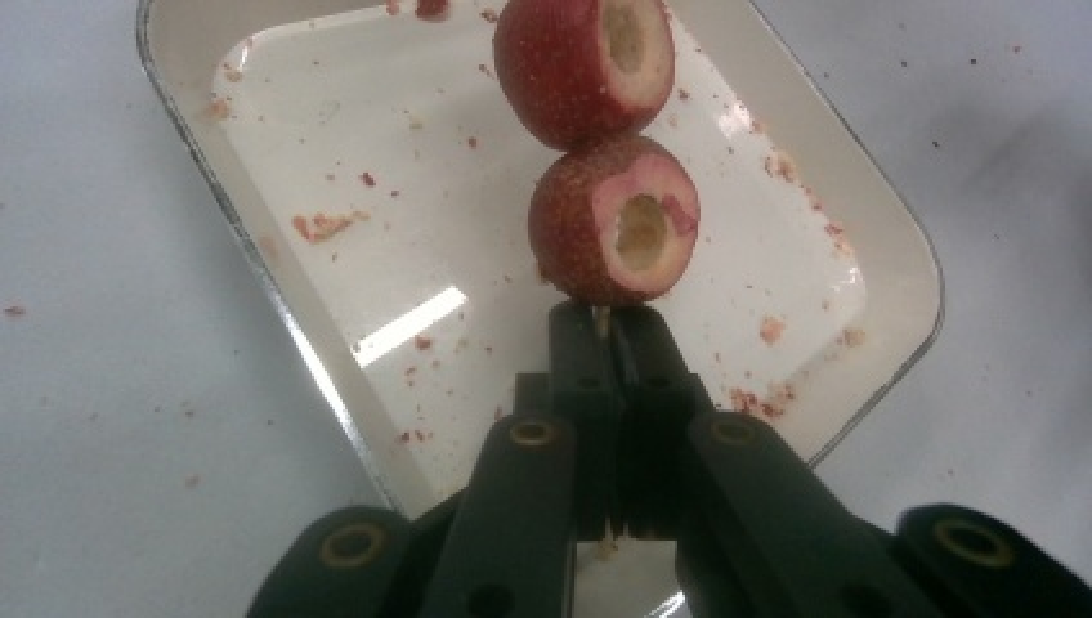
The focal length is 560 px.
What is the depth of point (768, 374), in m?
0.136
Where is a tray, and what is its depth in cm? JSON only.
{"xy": [369, 158], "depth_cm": 12.0}
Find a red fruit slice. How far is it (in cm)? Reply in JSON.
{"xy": [616, 209], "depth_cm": 7.2}
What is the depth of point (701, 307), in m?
0.136
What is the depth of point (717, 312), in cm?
13.7
